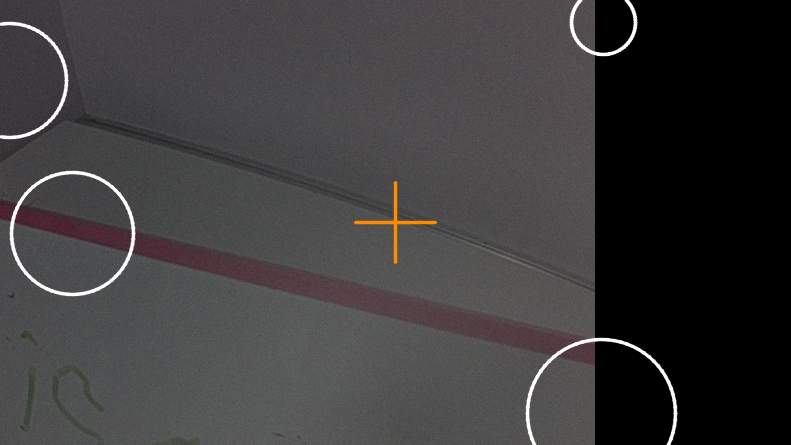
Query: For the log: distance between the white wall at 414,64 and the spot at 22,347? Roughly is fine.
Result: About 18 inches apart.
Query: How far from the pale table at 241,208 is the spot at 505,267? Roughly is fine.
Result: Roughly 12 inches in a straight line.
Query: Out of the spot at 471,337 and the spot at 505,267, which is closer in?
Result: It's the spot at 471,337.
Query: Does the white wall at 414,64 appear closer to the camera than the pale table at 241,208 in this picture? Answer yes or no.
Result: yes
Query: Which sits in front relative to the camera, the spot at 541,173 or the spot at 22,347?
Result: The nearer one is the spot at 22,347.
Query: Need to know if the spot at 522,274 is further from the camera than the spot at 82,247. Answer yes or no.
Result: yes
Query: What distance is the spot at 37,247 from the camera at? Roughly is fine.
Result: 6 inches or so.
